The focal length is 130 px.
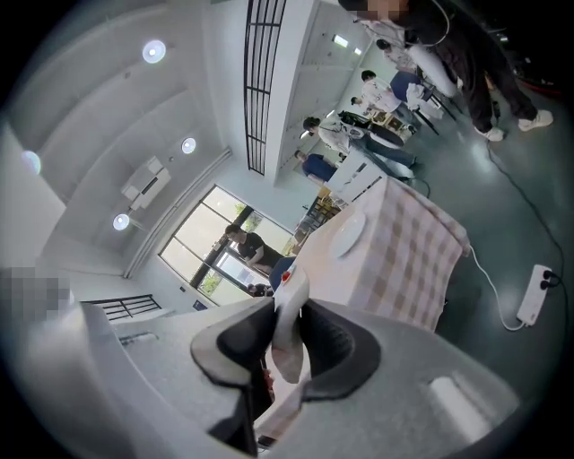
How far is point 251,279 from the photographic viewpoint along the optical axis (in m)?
3.963

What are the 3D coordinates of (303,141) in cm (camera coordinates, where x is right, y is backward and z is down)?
(56.4, -442.1, -322.9)

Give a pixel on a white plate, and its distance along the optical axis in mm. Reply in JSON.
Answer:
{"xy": [348, 235], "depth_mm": 342}

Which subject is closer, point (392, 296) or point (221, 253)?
point (392, 296)

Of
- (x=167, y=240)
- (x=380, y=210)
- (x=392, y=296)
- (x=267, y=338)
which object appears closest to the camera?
(x=267, y=338)

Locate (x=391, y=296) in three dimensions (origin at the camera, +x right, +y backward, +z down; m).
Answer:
(0.201, -0.211, 0.130)

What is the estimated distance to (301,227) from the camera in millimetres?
3931

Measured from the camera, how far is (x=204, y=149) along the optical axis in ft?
12.543

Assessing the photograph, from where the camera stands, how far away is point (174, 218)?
12.234ft

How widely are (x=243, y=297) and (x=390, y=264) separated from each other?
14.399 ft

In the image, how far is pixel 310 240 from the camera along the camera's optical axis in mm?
801

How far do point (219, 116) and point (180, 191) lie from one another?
2.784 m

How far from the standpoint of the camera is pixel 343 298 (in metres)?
0.215

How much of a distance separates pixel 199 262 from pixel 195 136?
401.0cm

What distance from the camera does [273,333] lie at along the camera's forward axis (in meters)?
0.090

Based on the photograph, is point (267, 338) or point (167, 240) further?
point (167, 240)

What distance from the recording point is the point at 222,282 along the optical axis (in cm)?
384.2

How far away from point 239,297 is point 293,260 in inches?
137.14
